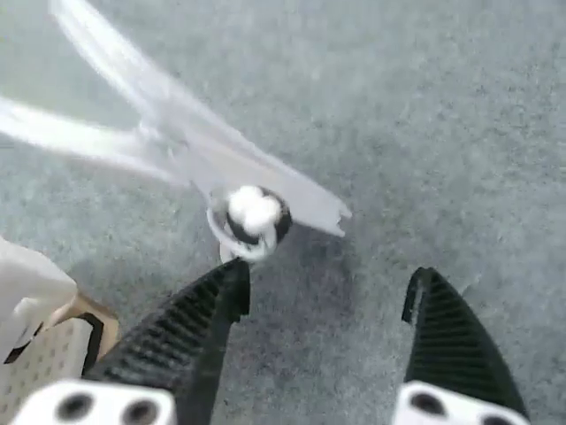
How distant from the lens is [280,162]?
308 millimetres

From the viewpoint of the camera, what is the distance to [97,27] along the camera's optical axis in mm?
374

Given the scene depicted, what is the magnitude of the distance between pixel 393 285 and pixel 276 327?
3.25 inches

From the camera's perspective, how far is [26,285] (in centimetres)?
21.5

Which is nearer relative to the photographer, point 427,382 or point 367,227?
point 427,382

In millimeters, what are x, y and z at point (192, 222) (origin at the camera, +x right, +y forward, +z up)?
(-63, 299, -11)

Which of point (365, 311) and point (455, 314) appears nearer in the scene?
point (455, 314)

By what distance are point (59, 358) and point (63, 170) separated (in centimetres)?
14.7

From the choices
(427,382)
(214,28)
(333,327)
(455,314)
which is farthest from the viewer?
(214,28)

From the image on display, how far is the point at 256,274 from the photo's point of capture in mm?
281

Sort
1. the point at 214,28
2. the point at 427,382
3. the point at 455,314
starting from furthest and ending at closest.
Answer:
the point at 214,28, the point at 455,314, the point at 427,382

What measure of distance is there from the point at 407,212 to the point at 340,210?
0.05 m

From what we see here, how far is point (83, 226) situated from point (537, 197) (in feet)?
1.08

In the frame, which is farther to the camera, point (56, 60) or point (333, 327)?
point (56, 60)

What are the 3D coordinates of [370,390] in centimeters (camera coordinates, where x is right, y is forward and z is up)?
(5.7, 24.9, -11.2)

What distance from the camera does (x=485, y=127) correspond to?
0.986ft

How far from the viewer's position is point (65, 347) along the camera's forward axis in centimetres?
26.2

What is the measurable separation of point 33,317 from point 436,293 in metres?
0.24

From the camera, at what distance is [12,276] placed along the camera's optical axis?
203 mm

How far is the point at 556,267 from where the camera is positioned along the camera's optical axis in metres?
0.26

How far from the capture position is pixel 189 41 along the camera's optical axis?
1.173 ft

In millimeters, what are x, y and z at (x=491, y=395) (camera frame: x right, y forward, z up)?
(42, 78, -36)

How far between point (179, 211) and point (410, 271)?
172mm
